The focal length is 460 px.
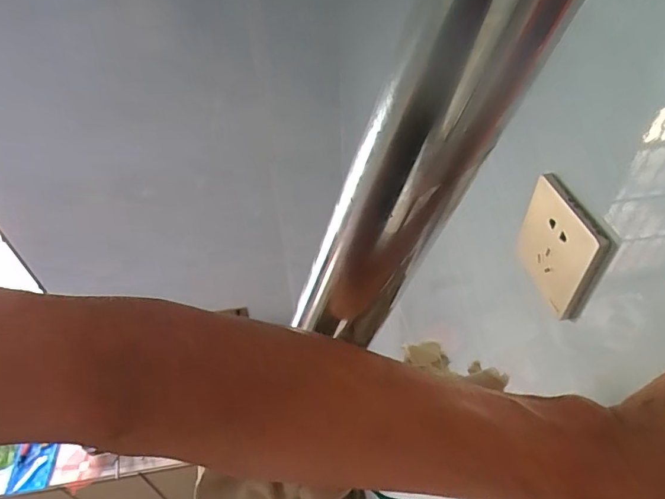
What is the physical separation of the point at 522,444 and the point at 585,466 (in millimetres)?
30

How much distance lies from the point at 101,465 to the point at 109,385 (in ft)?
8.197

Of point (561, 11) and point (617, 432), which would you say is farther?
point (617, 432)

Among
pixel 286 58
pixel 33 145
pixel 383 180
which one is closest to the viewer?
pixel 383 180

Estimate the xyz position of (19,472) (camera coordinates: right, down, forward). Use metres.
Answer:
(-1.527, 1.087, 2.144)

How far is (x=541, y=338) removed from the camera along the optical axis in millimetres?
525

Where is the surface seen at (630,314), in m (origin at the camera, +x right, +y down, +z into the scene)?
(0.310, 0.068, 0.488)

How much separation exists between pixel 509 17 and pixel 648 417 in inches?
7.80

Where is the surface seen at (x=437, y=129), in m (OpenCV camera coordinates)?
(0.049, -0.057, 0.220)

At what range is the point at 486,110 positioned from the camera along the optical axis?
0.211 m

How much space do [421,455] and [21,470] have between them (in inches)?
105.19

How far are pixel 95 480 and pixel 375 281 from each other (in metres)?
2.541

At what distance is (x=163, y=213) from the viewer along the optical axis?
42.3cm

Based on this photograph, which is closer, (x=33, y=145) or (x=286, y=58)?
(x=286, y=58)

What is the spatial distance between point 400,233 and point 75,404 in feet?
0.611

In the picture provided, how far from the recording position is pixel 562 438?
0.733 ft

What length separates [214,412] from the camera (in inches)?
8.20

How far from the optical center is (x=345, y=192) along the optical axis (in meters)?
0.271

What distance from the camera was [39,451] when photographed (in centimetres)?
219.1

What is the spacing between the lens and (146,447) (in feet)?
0.718

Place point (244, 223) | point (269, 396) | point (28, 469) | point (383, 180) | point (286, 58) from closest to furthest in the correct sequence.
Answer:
point (269, 396) → point (383, 180) → point (286, 58) → point (244, 223) → point (28, 469)

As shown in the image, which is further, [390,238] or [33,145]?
[33,145]

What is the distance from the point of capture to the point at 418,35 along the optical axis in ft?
0.683
